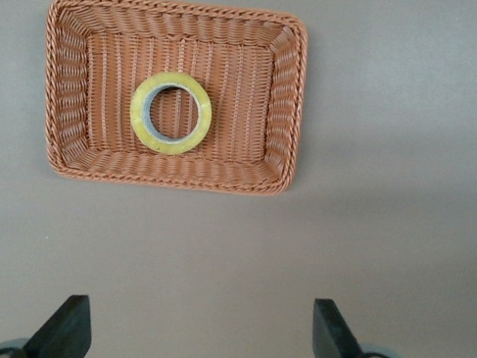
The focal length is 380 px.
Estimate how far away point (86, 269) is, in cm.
61.0
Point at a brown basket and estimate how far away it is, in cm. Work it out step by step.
Position in the image: (109, 41)
Opposite edges: (46, 82), (301, 106)
Size in the image = sqrt((301 - 46)^2 + (106 - 82)^2) = 256 px
Actual size ≈ 34.4 cm
Distance from the camera = focal length * actual size / size in the image = 380 * 34.4 / 256 = 51.1 cm
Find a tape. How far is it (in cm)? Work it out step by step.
Position in the image: (169, 146)
Opposite edges: (130, 113), (211, 113)
Size in the image = 211 - 130 = 81 px
Actual size ≈ 11.1 cm
Distance from the camera = focal length * actual size / size in the image = 380 * 11.1 / 81 = 52.1 cm
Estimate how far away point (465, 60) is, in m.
0.565
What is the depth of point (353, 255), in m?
0.612
